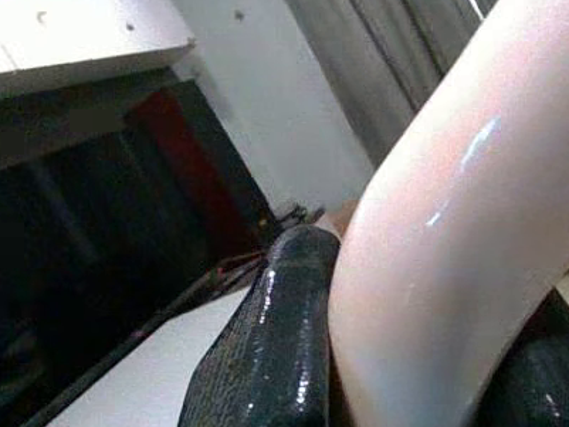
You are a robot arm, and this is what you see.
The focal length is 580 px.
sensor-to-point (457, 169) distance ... 6 centimeters
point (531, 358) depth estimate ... 6 centimeters
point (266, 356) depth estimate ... 6 centimeters
